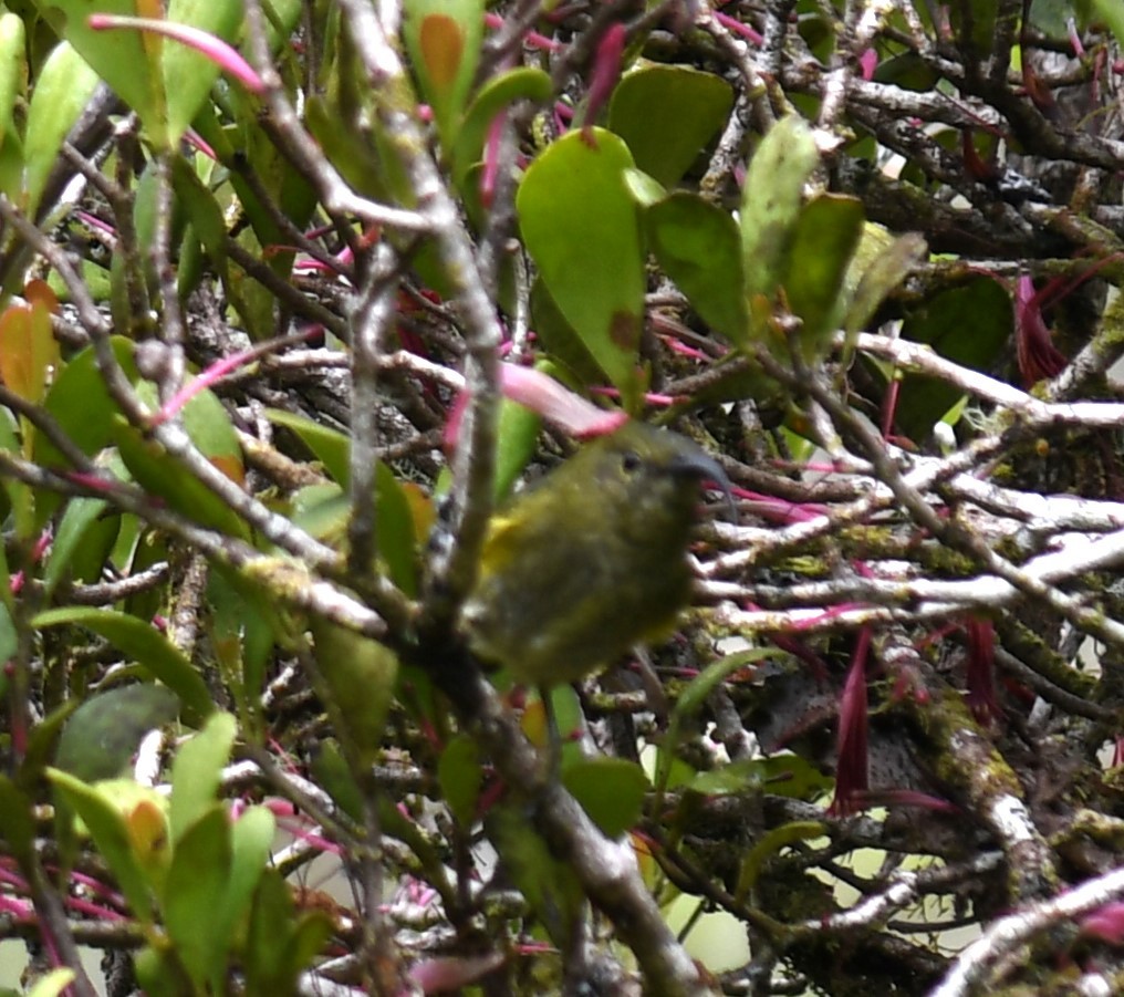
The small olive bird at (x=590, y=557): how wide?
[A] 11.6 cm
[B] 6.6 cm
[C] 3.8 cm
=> C
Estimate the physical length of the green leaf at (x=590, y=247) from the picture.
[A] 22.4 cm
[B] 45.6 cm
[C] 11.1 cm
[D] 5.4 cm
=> D
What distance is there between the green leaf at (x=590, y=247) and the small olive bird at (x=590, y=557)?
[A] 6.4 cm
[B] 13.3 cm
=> A
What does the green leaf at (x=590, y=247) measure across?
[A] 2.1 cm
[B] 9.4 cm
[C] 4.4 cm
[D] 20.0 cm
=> A
